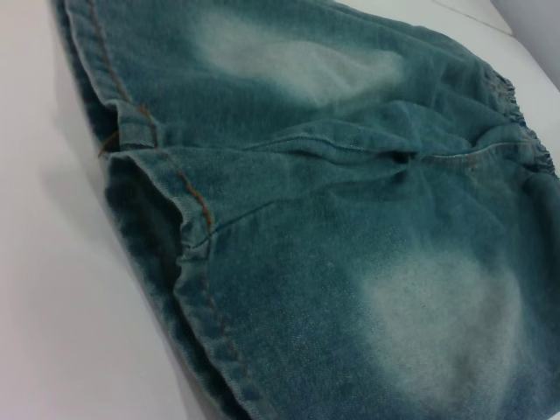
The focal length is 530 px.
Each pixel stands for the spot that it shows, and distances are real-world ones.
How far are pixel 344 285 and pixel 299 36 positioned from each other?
21.6 cm

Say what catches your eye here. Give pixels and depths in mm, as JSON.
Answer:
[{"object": "shorts", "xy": [332, 228], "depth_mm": 293}]

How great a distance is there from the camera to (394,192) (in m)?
0.350

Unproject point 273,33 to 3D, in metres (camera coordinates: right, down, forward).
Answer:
(-0.001, -0.129, 0.386)

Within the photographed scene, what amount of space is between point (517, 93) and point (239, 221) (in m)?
0.581

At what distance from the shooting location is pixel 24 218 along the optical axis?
0.653ft

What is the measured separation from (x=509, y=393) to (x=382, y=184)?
0.141 meters

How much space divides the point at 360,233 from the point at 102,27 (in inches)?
7.00

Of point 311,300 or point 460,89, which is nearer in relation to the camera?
point 311,300

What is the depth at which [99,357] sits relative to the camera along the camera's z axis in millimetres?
186

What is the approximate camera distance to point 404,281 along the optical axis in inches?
12.17

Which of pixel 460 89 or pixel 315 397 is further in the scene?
pixel 460 89

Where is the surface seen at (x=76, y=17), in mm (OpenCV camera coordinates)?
(-100, -98, 271)

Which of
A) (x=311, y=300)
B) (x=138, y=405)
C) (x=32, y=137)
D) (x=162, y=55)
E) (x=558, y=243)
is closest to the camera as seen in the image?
(x=138, y=405)

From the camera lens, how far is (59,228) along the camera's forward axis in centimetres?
20.5

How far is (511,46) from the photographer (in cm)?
83.0

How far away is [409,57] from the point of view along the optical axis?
43.4 cm

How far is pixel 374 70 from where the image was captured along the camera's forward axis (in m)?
0.404
